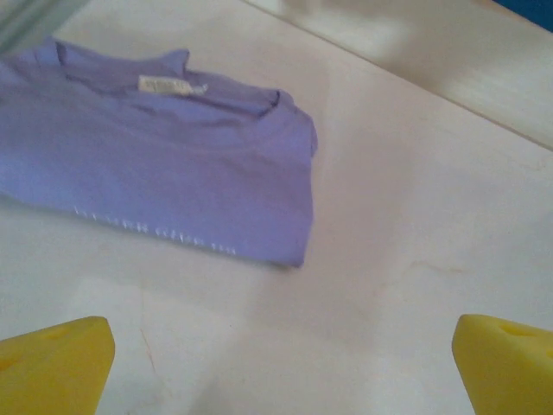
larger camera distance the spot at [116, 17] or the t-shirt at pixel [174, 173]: the spot at [116, 17]
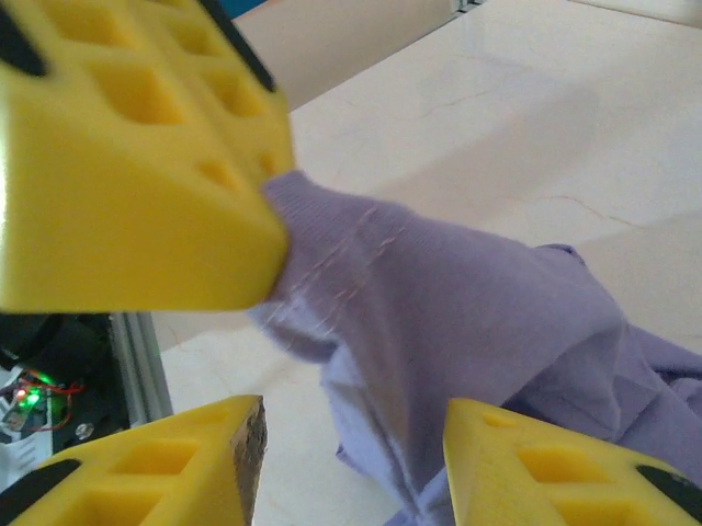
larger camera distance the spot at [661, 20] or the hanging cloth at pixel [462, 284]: the spot at [661, 20]
